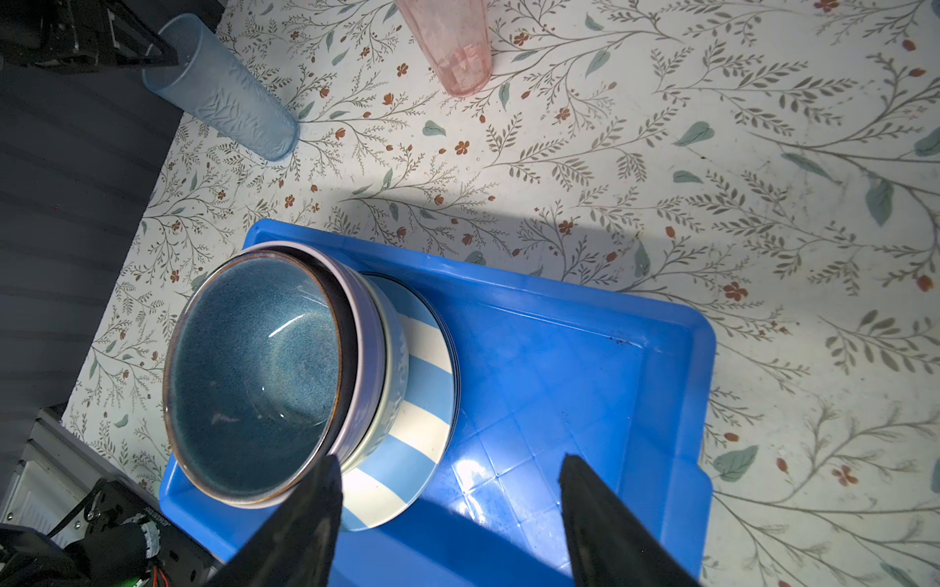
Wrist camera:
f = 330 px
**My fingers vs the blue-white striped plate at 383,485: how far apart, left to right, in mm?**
About 54 mm left, I think.

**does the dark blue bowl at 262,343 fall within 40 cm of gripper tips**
Yes.

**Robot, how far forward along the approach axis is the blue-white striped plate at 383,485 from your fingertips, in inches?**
Around 4.3 in forward.

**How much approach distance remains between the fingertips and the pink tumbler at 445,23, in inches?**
Around 11.4 in forward.

